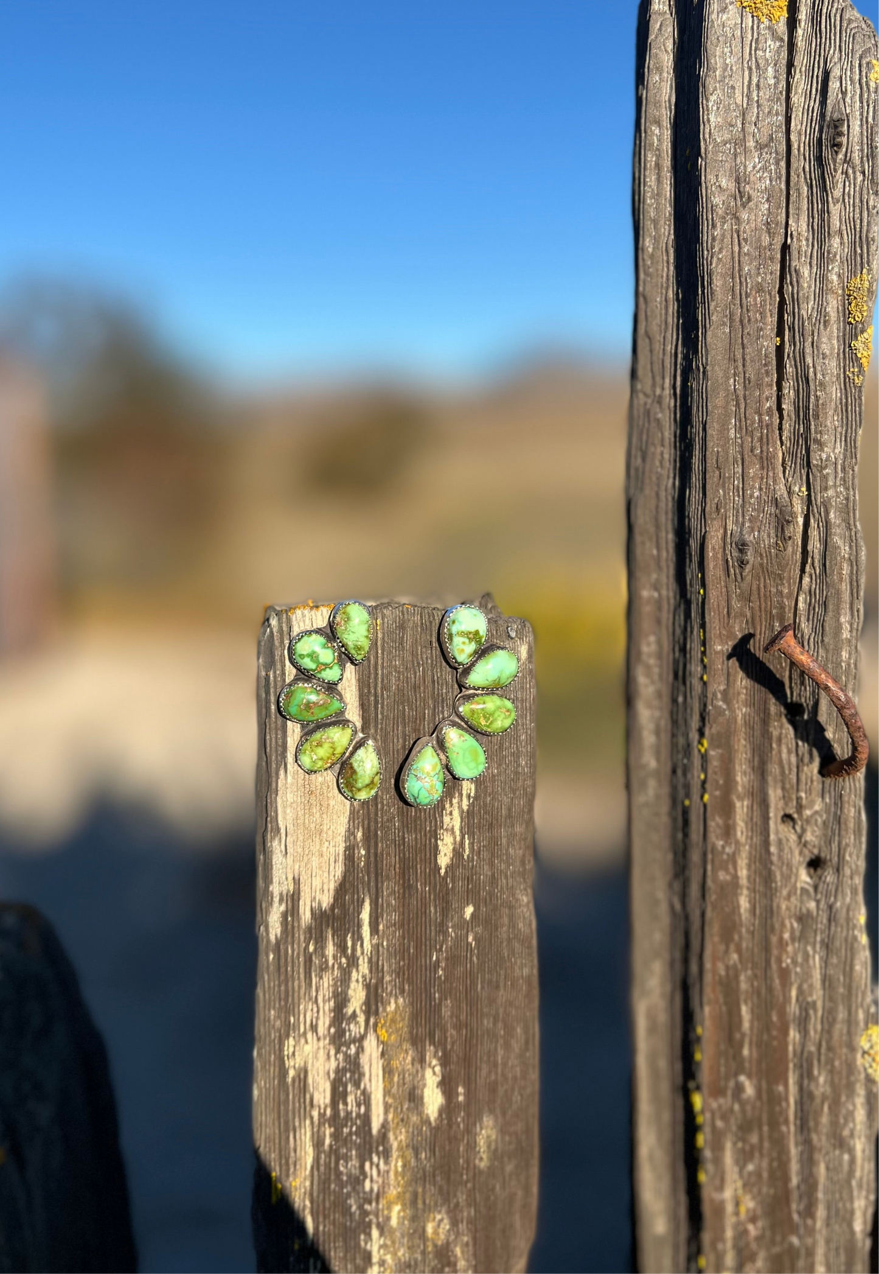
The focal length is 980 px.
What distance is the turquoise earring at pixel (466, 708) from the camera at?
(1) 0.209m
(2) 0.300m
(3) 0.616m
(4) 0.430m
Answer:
2
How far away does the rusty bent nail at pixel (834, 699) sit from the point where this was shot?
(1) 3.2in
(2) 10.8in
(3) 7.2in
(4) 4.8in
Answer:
2
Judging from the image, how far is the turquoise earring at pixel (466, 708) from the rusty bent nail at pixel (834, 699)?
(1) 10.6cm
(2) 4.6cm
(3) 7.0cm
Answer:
1
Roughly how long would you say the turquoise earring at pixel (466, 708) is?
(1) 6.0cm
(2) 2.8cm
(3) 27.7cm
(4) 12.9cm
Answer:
1
